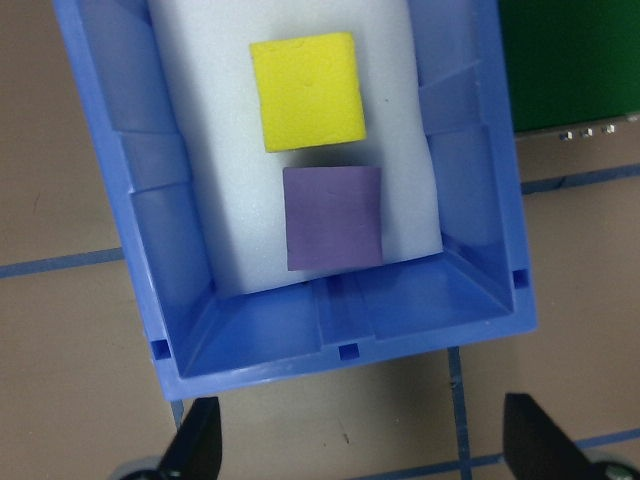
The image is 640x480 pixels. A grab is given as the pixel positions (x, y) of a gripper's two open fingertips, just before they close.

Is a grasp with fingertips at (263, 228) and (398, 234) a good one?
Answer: Yes

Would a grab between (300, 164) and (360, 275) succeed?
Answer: No

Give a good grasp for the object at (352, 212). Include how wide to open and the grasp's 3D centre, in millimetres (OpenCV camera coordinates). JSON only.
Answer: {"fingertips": [[269, 214], [390, 211]], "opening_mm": 79, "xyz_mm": [4, -18, 304]}

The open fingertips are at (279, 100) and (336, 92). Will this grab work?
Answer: No

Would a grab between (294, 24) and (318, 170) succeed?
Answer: No

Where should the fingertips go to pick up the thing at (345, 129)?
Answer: [[244, 107], [371, 90]]

